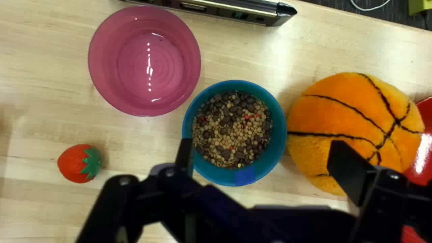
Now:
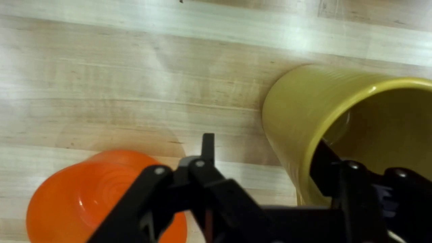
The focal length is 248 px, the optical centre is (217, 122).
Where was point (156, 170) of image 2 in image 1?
on the gripper
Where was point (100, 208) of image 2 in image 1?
out of view
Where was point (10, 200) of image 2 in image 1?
out of view
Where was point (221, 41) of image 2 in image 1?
hidden
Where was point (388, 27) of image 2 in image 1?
[314, 197]
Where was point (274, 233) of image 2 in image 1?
on the gripper
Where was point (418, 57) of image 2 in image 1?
hidden
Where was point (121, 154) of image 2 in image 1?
out of view
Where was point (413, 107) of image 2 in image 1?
out of view
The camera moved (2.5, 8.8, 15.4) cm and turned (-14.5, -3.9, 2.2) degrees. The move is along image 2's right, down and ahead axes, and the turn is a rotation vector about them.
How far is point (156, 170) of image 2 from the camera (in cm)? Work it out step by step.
In image 1: it moves with the camera, so can't triangulate
Depth ≈ 11.2 cm
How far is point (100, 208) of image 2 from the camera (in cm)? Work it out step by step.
In image 1: out of view, so can't triangulate
Depth ≈ 23.3 cm
